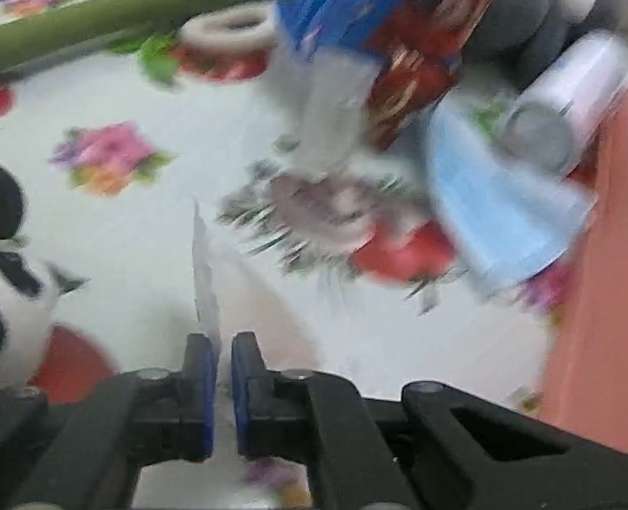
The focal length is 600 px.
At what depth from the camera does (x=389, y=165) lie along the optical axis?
13.49 inches

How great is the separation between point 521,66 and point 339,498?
44.3cm

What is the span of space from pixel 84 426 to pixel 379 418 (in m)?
0.049

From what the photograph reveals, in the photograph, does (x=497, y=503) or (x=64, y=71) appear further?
(x=64, y=71)

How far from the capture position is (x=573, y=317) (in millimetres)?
271

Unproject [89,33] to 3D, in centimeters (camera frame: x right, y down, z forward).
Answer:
(-13.6, -13.7, 32.9)

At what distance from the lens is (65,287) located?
0.230 meters

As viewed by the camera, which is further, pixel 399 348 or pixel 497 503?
pixel 399 348

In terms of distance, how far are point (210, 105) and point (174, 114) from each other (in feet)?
0.080

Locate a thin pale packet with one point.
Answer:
[204, 271]

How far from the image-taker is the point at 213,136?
31.7 centimetres

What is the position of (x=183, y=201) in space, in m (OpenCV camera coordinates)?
(-0.062, -0.026, 0.281)

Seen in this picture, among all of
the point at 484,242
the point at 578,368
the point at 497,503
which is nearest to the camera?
the point at 497,503

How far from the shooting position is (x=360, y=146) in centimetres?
34.8

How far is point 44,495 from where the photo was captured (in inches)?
2.51

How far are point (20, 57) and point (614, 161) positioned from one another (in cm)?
36.6

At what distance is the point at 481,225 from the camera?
32.6 cm

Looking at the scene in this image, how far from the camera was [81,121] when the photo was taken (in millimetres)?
297
